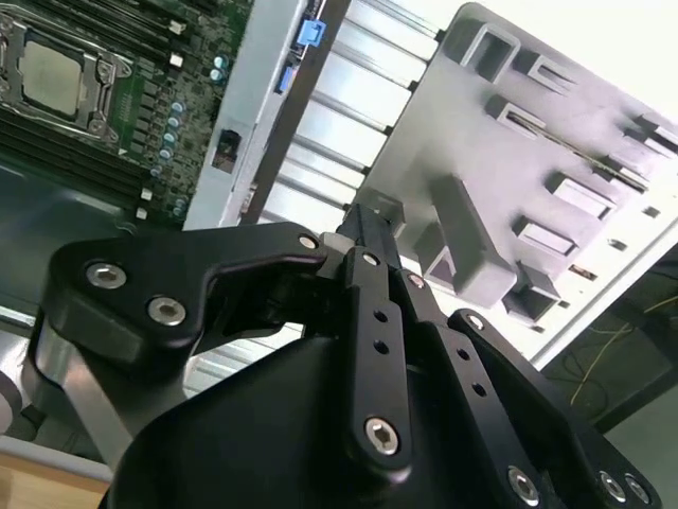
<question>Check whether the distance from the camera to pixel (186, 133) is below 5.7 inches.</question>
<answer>No</answer>
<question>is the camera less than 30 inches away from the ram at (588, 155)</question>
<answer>Yes</answer>
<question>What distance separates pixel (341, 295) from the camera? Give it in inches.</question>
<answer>4 inches</answer>
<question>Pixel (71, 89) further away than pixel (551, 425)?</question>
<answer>Yes</answer>
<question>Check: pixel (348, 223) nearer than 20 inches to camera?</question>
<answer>Yes</answer>
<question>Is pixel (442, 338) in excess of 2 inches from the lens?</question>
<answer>Yes</answer>
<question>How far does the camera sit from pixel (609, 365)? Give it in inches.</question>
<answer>62 inches</answer>
